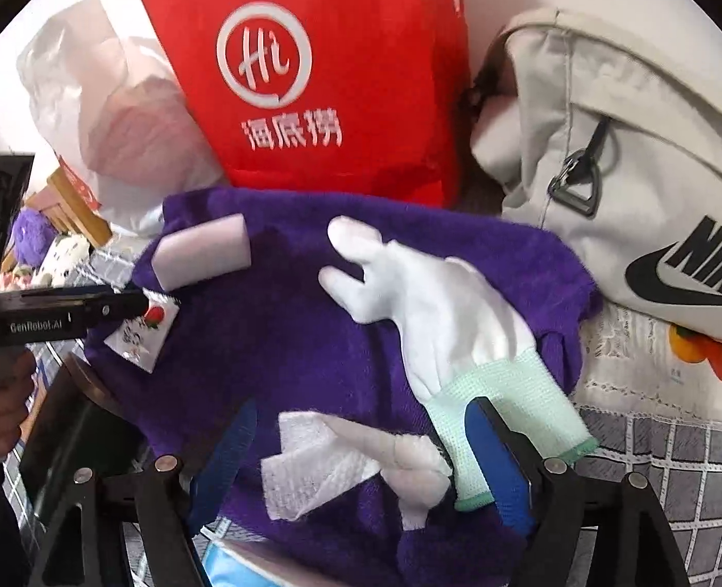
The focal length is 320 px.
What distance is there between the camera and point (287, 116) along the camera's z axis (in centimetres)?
20.6

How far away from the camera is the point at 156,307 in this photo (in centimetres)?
22.1

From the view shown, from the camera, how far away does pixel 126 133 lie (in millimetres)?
227

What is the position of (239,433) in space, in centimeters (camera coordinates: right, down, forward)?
(-4.0, 4.5, 9.0)

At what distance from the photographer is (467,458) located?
114 mm

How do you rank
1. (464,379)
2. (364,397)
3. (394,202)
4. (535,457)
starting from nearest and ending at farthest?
1. (535,457)
2. (464,379)
3. (364,397)
4. (394,202)

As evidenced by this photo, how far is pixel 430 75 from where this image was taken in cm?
15.0

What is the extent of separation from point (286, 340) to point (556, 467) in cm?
16.9

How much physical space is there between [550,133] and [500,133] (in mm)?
37

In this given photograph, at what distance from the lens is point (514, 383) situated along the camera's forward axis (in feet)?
0.41

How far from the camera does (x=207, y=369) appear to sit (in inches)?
7.69

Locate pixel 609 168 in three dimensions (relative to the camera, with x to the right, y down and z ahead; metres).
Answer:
(0.140, -0.074, 0.129)

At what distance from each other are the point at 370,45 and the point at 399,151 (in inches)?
2.99

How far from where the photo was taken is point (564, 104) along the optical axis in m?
0.13

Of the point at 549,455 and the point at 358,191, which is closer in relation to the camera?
the point at 549,455

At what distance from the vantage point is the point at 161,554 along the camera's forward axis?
3.6 cm

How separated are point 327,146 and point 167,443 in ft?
0.72

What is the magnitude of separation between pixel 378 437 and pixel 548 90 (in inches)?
8.25

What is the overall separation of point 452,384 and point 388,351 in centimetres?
5.1

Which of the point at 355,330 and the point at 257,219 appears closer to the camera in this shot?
the point at 355,330

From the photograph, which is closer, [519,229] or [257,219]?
[519,229]

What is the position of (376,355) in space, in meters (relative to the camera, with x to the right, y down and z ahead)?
(0.009, 0.035, 0.177)

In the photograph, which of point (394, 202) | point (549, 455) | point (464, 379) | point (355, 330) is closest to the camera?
point (549, 455)
